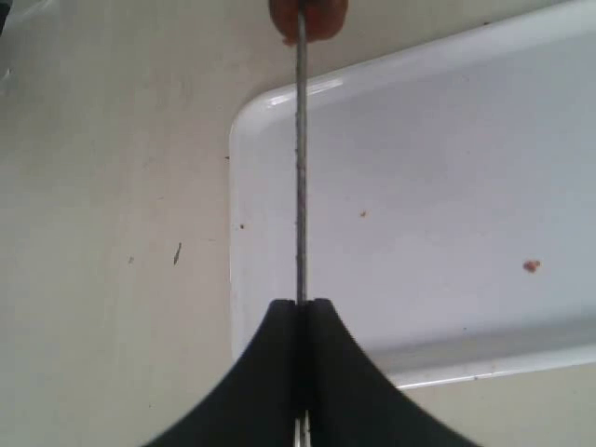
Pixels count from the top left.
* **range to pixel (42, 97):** 410 mm.
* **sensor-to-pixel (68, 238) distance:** 319 mm.
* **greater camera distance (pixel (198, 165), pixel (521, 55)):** Pixel (198, 165).
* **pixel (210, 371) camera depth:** 240 mm.
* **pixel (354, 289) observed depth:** 235 mm.
